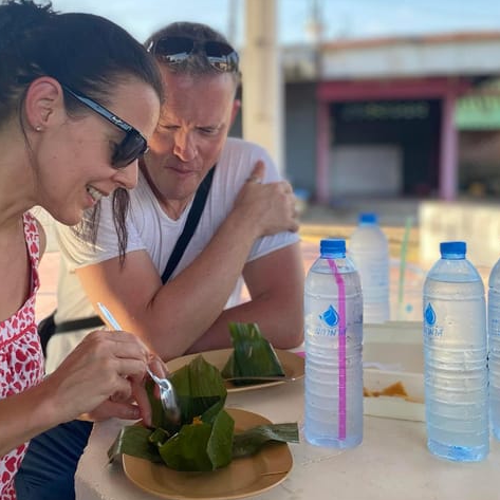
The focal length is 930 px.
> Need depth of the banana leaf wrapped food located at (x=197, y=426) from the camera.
0.915 meters
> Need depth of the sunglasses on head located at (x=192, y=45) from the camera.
1.347 meters
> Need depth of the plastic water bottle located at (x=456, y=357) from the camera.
0.973 meters
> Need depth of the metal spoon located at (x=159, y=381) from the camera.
1.003 meters
